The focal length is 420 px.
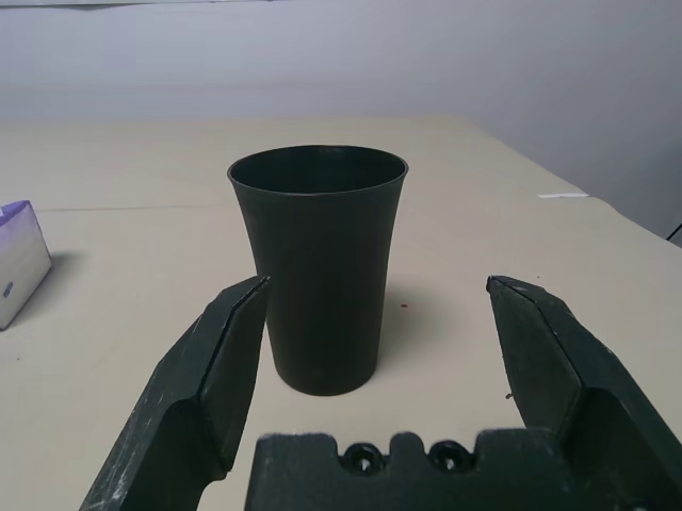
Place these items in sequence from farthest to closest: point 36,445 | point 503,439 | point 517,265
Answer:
point 517,265 → point 36,445 → point 503,439

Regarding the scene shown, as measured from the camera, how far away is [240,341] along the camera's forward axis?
10.0 centimetres

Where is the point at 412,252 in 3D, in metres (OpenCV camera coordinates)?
(0.070, -0.004, 0.382)

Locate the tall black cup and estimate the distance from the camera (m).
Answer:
(318, 267), 0.189 m

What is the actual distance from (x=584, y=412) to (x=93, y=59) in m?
1.416

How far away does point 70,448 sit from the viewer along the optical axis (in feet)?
0.657

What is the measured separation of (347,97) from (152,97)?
0.562 m

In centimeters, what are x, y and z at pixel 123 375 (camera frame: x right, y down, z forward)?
(-12.3, 6.9, 24.5)

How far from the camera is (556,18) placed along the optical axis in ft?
3.893

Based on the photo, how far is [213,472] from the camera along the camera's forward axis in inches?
3.44

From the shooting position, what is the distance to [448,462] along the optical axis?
0.062 metres

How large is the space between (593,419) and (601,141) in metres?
1.634

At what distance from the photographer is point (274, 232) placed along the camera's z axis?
0.183m

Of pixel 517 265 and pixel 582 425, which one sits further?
pixel 517 265

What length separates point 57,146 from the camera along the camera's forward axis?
816mm

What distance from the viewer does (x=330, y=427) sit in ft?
0.686

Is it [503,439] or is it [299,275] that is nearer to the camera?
[503,439]

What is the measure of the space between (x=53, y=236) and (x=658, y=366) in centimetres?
51.6
